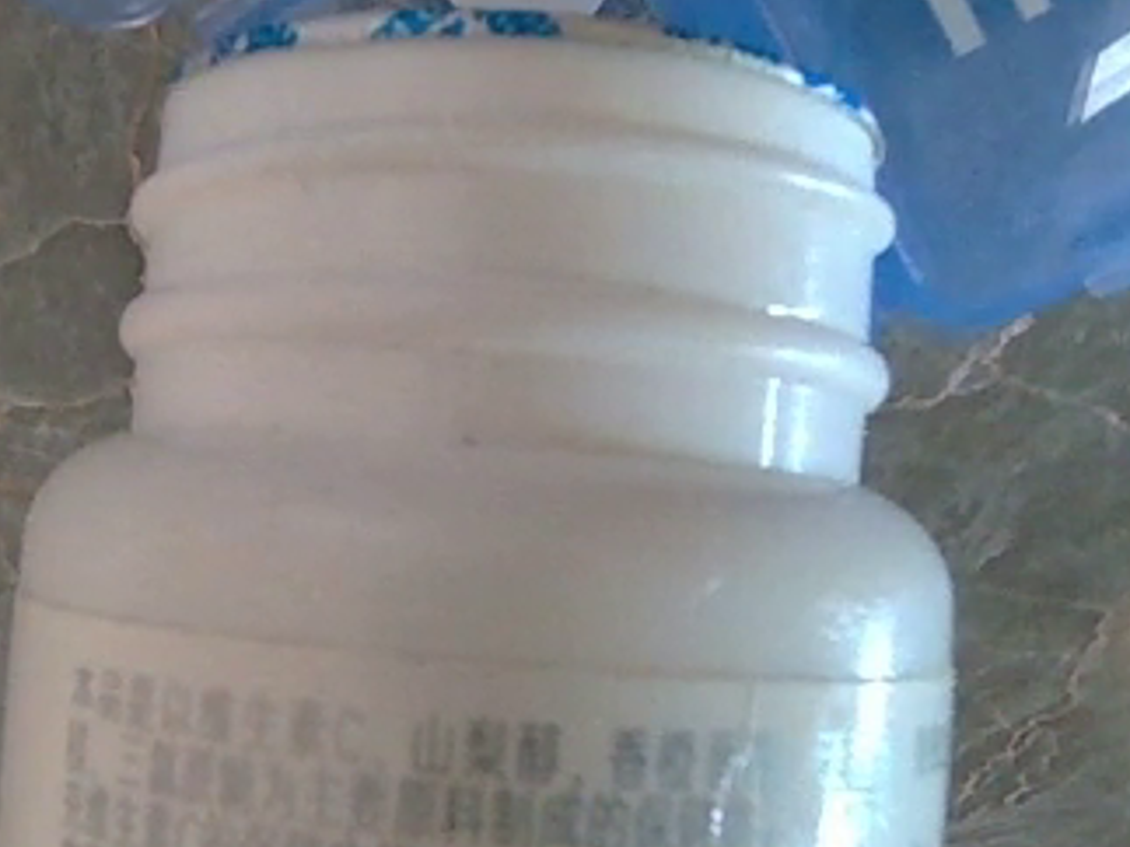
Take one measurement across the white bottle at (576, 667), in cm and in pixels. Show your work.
Actual span ~ 4.4 cm
Edge pixels: (16, 627), (948, 694)
Span in pixels = sqrt((948 - 16)**2 + (694 - 627)**2) = 934 px
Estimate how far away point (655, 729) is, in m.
0.055
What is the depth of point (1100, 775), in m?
0.139
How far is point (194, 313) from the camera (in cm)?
6.3
